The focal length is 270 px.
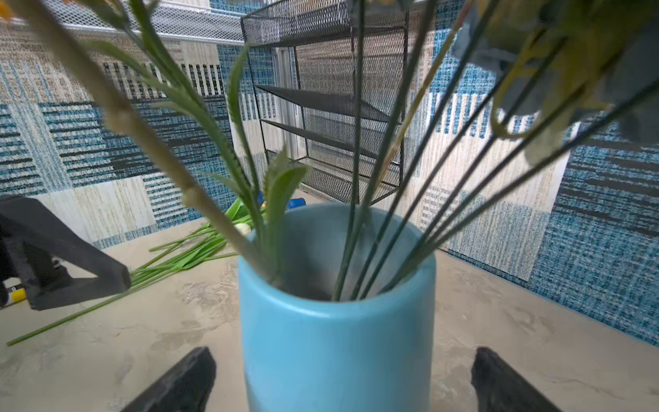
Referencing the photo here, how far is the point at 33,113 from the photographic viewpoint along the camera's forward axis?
490mm

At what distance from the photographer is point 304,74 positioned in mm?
678

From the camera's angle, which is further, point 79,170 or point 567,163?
point 79,170

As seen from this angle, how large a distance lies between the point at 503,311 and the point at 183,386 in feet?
1.291

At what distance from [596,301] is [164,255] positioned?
687 mm

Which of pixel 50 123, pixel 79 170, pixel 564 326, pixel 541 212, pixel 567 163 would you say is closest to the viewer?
pixel 564 326

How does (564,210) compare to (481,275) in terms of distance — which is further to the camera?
(481,275)

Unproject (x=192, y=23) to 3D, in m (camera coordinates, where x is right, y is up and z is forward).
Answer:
(-0.274, 0.343, 0.563)

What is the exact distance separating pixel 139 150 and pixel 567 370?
2.574 ft

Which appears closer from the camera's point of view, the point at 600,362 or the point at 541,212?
the point at 600,362

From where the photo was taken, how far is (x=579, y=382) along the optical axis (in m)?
0.258

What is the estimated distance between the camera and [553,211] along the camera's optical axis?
1.195 ft

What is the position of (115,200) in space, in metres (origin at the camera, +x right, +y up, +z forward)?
(-0.452, 0.010, 0.590)

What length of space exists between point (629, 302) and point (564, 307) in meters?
0.069

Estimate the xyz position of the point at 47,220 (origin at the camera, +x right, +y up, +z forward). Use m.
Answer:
(-0.166, -0.008, 0.166)

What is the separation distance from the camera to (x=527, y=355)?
0.942 ft

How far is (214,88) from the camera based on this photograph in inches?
25.77

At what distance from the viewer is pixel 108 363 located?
31.1cm

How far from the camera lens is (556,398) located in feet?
0.808

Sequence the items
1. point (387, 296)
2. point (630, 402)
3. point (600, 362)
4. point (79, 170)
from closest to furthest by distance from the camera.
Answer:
1. point (387, 296)
2. point (630, 402)
3. point (600, 362)
4. point (79, 170)

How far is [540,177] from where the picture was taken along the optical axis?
1.204ft

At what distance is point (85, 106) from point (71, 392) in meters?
0.469

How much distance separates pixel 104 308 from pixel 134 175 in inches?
12.02
